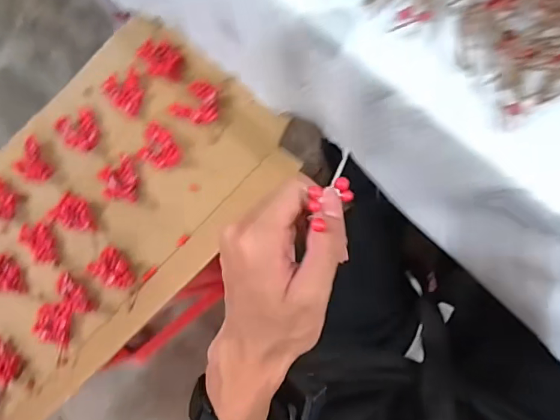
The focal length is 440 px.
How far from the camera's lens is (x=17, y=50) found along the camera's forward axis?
1.164m

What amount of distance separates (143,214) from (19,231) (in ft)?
0.566

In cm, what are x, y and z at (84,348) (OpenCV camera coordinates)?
(-25.7, 18.2, 55.9)

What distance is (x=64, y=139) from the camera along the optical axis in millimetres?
583

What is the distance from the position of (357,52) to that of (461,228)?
192 mm

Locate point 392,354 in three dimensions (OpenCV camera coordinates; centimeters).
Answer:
(11.5, 14.9, 45.6)

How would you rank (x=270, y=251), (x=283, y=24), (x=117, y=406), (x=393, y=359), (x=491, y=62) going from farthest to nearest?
(x=117, y=406) → (x=393, y=359) → (x=283, y=24) → (x=491, y=62) → (x=270, y=251)

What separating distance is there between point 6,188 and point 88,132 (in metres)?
0.136

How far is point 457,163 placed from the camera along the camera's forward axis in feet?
1.136

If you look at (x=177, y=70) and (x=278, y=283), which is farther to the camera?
(x=177, y=70)

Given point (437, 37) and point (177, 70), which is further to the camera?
point (177, 70)

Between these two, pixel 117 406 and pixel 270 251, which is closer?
pixel 270 251

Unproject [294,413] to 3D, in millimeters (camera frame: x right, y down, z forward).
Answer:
(9, 139, 299)

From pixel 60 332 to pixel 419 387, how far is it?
1.454 ft

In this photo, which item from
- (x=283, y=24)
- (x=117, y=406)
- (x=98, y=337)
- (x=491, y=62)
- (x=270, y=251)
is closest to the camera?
(x=270, y=251)

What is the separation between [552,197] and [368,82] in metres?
0.148

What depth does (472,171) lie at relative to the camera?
33.9 centimetres

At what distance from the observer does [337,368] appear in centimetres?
44.6

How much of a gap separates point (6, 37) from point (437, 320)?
125.9 cm

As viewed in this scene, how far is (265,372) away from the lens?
0.267 m

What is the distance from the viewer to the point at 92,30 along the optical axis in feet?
3.639

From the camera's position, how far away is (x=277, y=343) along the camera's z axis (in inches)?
10.08

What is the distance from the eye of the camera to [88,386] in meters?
1.019
